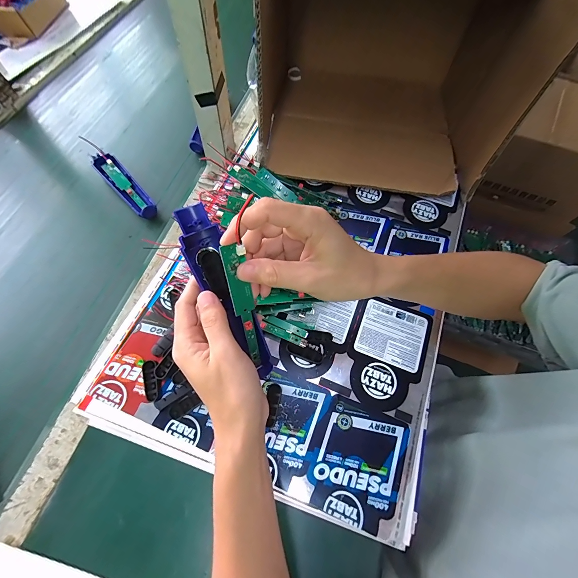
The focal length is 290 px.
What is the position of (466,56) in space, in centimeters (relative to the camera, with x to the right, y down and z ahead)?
(33.2, -43.5, 54.1)

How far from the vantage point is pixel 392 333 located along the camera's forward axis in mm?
384

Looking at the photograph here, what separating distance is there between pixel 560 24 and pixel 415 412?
0.610 meters

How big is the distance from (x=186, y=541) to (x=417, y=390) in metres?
0.297

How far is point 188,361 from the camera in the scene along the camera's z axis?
0.773 feet

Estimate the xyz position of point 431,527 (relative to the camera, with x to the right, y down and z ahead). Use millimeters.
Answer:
(160, 268, 325)

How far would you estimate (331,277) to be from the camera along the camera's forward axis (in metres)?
0.233

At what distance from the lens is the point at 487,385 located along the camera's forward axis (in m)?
0.386

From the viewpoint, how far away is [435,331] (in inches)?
15.25

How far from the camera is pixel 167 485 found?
0.312m

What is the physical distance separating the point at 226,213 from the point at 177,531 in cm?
36.4

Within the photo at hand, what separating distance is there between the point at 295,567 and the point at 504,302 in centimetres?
35.1

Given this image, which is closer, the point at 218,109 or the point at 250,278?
the point at 250,278

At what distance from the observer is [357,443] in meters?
0.327

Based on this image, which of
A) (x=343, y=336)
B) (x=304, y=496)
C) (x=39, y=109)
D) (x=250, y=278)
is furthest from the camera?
(x=39, y=109)

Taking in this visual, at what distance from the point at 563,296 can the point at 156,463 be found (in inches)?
17.93

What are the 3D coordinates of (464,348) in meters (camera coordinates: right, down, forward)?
(0.505, 0.173, 0.833)

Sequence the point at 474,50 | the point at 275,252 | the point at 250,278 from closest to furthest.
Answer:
the point at 250,278 < the point at 275,252 < the point at 474,50

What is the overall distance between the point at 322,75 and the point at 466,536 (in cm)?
77.7

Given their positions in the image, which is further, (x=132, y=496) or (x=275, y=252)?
(x=132, y=496)

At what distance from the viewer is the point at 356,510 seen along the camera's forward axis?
0.299 meters

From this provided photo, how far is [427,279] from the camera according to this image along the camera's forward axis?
0.272m

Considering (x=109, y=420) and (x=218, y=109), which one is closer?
(x=109, y=420)
